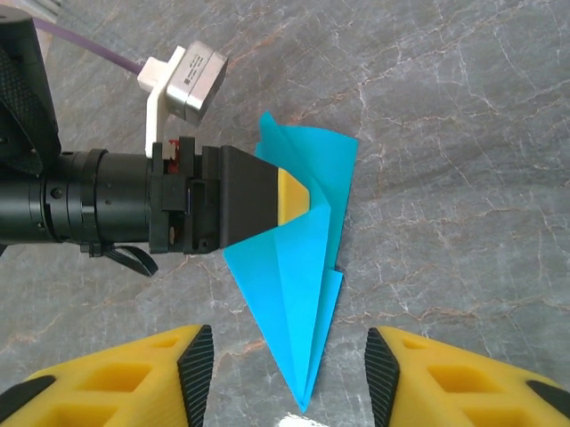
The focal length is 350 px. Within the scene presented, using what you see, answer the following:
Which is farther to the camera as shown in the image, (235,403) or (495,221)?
(235,403)

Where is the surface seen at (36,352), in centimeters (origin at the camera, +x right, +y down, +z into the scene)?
(-30.8, 17.3, 42.0)

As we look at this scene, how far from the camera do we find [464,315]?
197 mm

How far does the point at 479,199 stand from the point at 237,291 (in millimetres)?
188

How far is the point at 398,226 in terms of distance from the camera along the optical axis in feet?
0.747

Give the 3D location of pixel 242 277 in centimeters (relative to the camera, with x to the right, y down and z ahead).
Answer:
(-3.5, 5.2, 26.9)

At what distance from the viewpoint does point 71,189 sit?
0.184 metres

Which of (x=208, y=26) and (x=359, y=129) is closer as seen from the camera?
(x=359, y=129)

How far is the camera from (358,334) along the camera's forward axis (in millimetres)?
226

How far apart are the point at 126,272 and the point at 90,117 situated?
25.1cm

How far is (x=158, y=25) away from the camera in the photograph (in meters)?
0.441

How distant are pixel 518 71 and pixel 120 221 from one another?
25.2 centimetres

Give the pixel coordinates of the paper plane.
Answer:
[297,294]

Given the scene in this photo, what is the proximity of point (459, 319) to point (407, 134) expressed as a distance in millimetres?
123

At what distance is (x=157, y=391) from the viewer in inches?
2.40

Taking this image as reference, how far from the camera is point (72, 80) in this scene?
1.768 feet

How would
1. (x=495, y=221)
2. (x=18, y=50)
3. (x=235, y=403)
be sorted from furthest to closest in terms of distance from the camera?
(x=235, y=403), (x=495, y=221), (x=18, y=50)

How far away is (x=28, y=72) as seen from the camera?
159mm
